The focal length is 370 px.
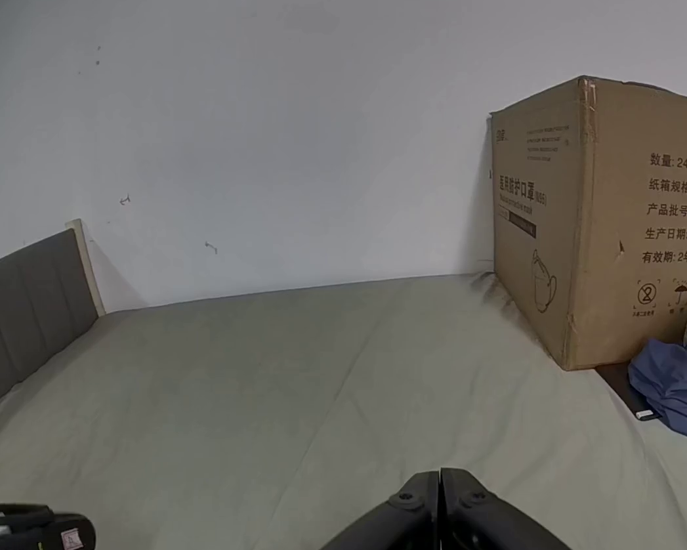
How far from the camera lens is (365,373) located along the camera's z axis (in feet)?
2.18

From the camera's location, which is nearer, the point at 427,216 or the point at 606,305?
the point at 606,305

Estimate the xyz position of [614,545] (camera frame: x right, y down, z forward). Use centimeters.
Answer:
(25.8, 27.9, 23.7)

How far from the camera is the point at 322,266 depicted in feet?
3.98

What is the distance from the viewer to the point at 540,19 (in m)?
0.87

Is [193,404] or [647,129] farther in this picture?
[193,404]

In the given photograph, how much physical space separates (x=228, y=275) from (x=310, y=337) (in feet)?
1.80

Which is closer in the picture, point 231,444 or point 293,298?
point 231,444

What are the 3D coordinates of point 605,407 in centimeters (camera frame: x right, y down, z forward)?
(38.4, 19.9, 43.5)

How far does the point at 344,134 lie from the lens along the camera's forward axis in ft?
3.56

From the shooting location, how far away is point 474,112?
3.296 ft

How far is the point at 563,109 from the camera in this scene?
492mm

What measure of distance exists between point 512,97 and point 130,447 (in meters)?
1.27

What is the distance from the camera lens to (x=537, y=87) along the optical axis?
94.4 cm

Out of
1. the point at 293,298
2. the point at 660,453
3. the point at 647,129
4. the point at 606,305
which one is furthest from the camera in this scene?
the point at 293,298

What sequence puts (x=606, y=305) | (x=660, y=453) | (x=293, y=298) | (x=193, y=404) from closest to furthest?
(x=660, y=453) → (x=606, y=305) → (x=193, y=404) → (x=293, y=298)

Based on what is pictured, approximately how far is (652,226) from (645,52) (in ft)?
3.00

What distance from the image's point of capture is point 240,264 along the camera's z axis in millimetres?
1250

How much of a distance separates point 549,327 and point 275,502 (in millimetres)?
570

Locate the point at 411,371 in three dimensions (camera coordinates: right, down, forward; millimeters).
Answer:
(119, 172, 646)

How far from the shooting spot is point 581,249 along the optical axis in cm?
49.3

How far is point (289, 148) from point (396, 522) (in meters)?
1.15

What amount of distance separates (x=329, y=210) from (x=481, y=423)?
0.83 meters
